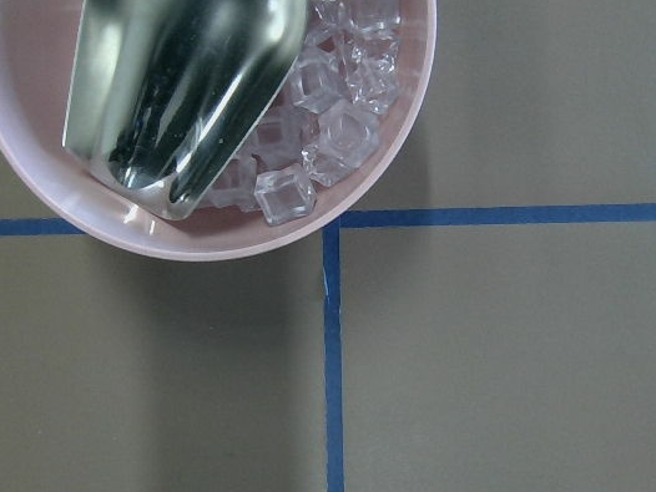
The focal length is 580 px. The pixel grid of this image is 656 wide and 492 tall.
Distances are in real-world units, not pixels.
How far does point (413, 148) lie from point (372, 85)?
6.1cm

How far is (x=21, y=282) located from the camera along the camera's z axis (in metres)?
0.356

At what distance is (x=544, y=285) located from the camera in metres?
0.330

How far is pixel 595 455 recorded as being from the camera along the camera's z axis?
0.329 meters

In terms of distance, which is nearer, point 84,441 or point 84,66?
point 84,66

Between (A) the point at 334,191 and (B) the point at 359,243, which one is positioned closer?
(A) the point at 334,191

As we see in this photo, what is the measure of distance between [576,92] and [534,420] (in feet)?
0.629

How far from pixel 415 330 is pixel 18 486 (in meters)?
0.260

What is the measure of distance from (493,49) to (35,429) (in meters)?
0.354

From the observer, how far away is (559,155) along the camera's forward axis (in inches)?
12.92

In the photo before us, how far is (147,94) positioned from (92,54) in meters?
0.029

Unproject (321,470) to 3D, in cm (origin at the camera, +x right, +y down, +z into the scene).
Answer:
(-0.4, 13.3, 34.2)

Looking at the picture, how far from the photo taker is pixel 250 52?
25.3 cm

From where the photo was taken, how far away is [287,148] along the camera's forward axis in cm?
29.4

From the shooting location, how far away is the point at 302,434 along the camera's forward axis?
0.342 meters

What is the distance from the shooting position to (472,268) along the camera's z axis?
33.3cm

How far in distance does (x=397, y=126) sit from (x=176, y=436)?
8.93 inches

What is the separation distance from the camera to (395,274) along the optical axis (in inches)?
13.24

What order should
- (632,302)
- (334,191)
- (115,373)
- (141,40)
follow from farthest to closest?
(115,373) → (632,302) → (334,191) → (141,40)

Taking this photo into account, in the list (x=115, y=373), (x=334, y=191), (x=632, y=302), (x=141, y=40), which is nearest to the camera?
(x=141, y=40)

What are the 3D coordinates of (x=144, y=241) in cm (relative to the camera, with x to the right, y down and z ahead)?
(-8.2, -0.2, 26.0)

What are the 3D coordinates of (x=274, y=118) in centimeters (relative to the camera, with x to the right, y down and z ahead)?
(-2.6, -6.4, 29.0)
